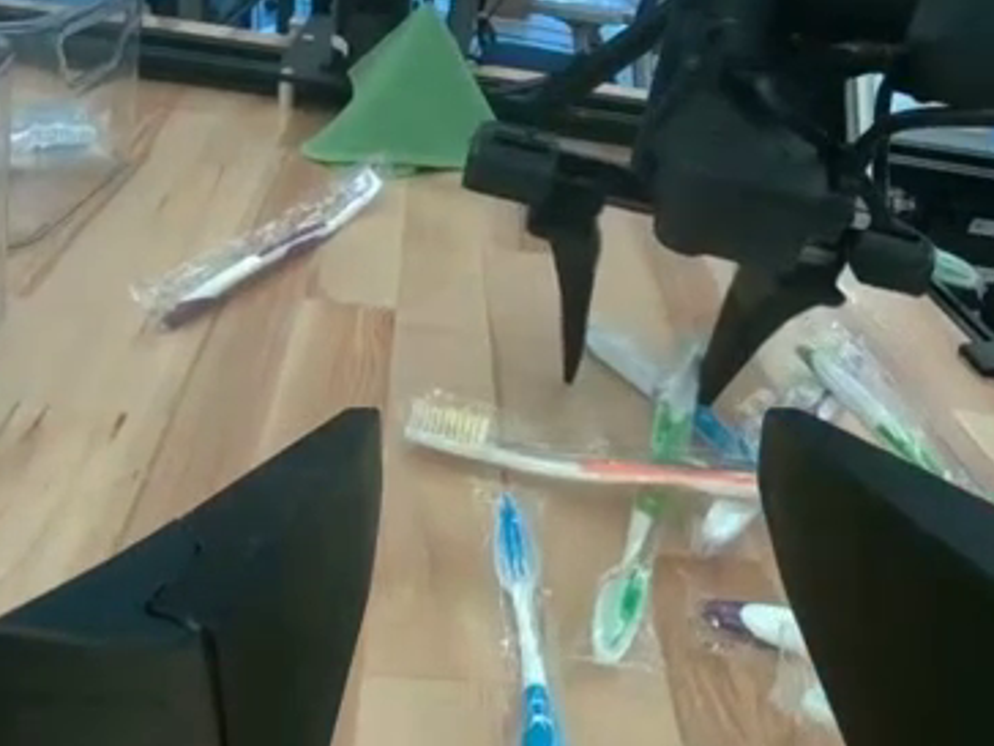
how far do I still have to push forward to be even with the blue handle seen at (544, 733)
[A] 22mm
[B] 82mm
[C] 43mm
[B]
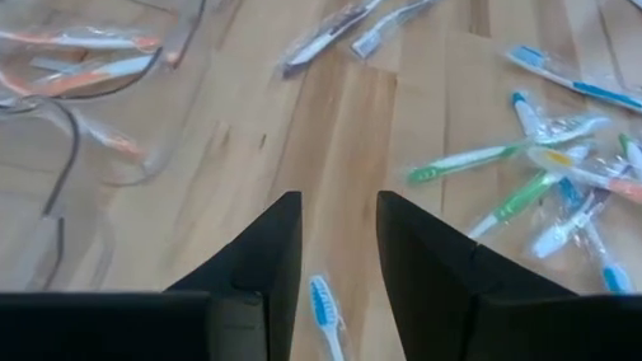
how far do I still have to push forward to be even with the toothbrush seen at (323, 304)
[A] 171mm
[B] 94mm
[B]
